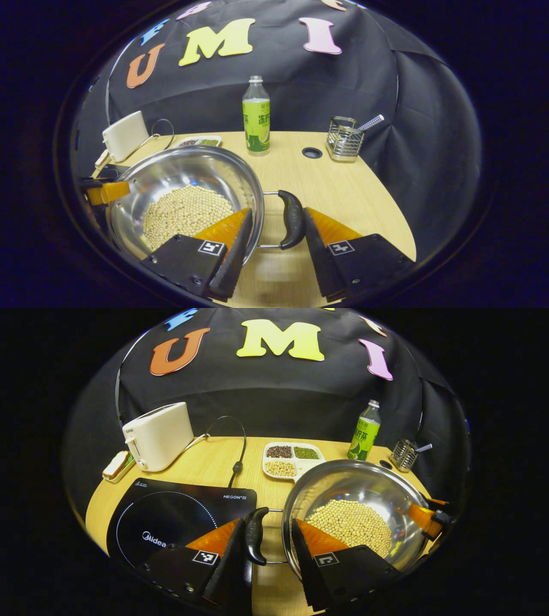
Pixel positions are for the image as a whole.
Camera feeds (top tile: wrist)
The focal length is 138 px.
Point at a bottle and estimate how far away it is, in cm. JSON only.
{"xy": [257, 117], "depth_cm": 28.7}
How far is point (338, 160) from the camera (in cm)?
32.5
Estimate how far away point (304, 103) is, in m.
0.54
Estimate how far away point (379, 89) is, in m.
0.45
